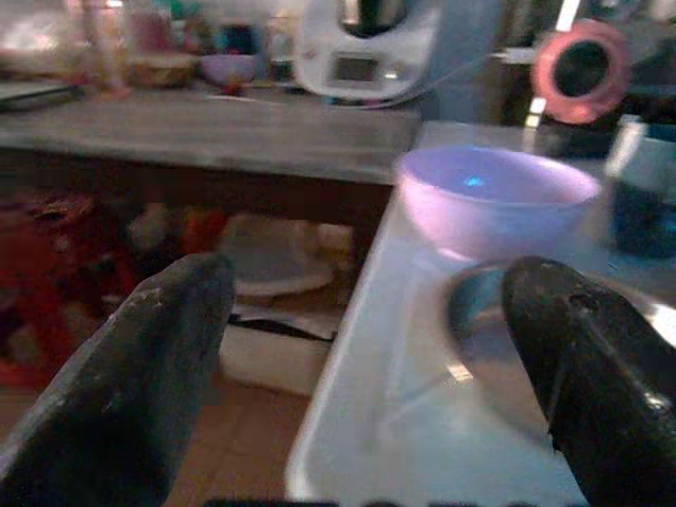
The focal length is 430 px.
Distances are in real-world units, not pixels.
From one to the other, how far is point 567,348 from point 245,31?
1.178m

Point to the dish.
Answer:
(484,340)

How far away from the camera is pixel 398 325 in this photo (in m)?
0.261

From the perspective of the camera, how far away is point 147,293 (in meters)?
0.074

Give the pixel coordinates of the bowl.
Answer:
[491,202]

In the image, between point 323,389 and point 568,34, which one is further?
point 568,34

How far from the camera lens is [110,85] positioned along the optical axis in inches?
34.69

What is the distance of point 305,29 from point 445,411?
865 millimetres

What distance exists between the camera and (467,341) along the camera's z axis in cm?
23.6

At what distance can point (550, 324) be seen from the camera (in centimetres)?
7.9

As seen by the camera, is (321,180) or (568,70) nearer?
(321,180)

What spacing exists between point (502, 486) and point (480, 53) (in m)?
0.948

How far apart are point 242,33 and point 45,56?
0.432 metres

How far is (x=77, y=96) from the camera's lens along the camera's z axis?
0.858 meters

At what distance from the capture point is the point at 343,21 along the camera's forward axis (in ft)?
2.816

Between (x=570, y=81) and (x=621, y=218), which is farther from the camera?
(x=570, y=81)

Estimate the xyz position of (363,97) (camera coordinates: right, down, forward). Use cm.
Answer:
(4.2, -29.9, 82.3)

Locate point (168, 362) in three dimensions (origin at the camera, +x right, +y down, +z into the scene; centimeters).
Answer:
(-2.7, 1.7, 6.7)

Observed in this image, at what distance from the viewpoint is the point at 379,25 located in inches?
32.86
